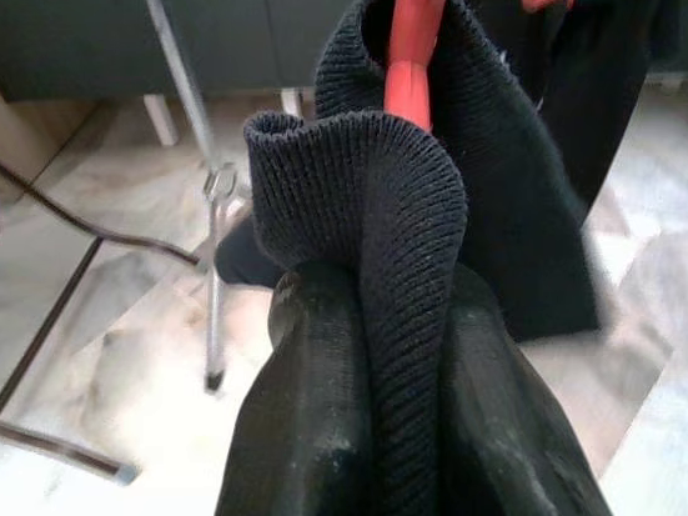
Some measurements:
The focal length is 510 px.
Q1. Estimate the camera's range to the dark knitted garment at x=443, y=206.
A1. Estimated at 69 mm.

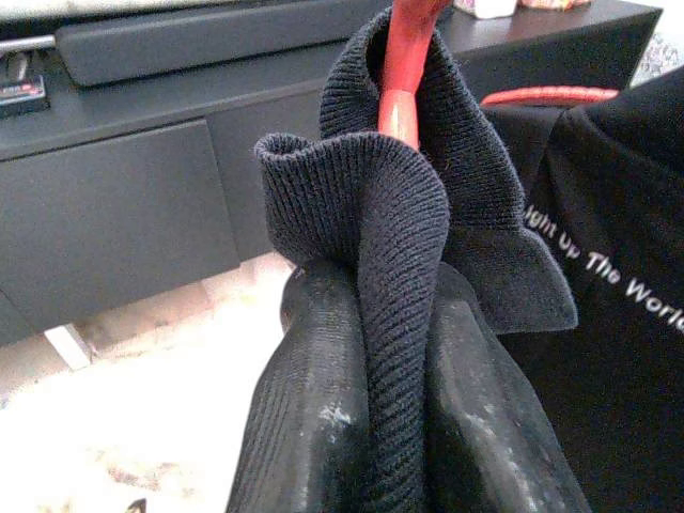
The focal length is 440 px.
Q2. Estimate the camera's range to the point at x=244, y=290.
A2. Estimated at 1124 mm.

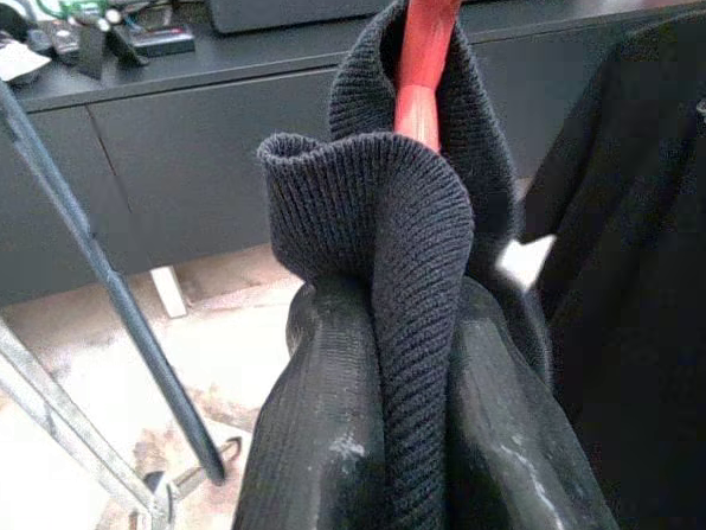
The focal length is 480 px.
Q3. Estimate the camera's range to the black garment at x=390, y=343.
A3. Estimated at 64 mm.

